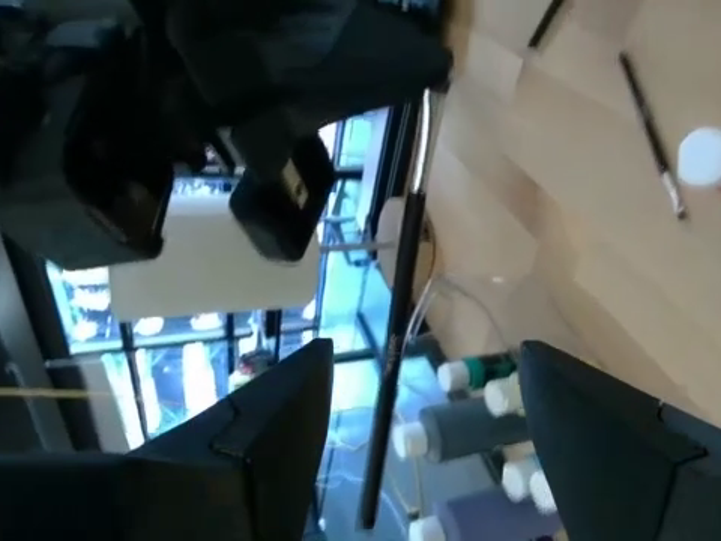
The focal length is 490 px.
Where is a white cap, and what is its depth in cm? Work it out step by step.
Location: (717, 149)
Edge pixels: (718, 128), (718, 187)
Apparent size = 187 - 128 = 59 px
True size ≈ 2.6 cm
Distance = focal length * true size / apparent size = 490 * 2.6 / 59 = 21.6 cm
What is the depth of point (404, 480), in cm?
287.0
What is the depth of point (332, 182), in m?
0.253
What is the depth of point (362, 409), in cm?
352.4
